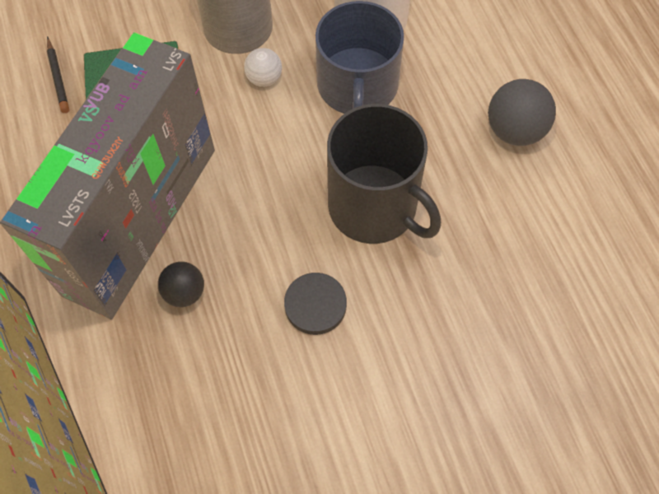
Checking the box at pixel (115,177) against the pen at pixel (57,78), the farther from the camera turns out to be the pen.
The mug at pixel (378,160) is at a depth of 82.7 cm.
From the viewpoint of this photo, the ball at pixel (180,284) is 74.5 cm away.
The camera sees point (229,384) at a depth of 74.8 cm.
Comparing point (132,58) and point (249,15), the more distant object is point (249,15).
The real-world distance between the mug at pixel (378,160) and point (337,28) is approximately 15.1 cm.
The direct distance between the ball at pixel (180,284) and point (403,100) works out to 31.3 cm.
